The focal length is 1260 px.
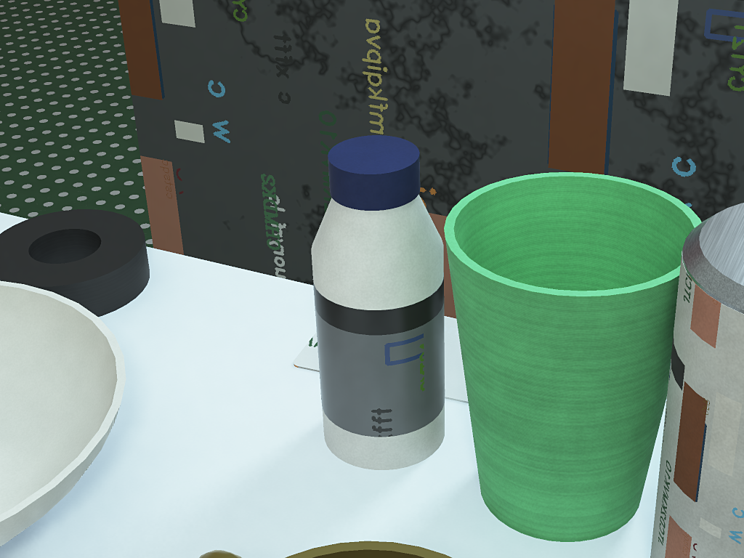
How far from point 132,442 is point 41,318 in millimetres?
63

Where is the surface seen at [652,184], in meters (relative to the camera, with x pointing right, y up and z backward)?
(0.186, 0.063, -0.833)

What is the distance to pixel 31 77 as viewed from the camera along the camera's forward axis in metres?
2.778

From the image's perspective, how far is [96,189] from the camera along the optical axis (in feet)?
7.498

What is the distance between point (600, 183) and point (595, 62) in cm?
41.5

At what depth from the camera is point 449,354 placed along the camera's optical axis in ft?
1.672

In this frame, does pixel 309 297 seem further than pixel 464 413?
Yes

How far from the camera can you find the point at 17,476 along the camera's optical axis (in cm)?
44.7

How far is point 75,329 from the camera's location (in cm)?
47.8

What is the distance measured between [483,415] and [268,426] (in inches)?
4.13

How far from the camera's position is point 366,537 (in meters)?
0.420

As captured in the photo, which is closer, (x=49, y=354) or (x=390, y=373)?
(x=390, y=373)

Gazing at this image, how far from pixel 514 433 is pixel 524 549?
4.5cm

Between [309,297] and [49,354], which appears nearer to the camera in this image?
[49,354]

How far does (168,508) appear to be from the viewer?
436mm

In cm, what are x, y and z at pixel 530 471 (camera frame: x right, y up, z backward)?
(5.0, -6.1, -39.9)

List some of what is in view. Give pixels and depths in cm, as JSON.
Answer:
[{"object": "cup", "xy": [566, 350], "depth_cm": 36.5}]

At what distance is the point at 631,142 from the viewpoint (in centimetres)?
82.5
